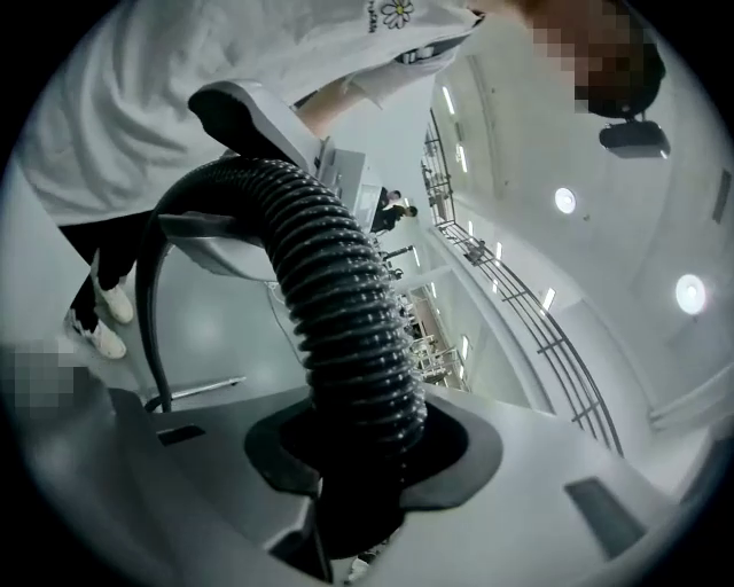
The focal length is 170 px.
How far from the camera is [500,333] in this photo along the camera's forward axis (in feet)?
8.473

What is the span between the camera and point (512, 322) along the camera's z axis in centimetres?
253.3

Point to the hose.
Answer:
[344, 327]

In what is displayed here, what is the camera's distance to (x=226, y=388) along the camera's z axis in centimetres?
75.1

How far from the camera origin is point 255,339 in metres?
1.084

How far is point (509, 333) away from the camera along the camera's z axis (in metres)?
2.491

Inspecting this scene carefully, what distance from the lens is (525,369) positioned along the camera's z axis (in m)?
2.015

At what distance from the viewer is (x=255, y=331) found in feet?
3.633

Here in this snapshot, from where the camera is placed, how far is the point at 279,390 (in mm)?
1115
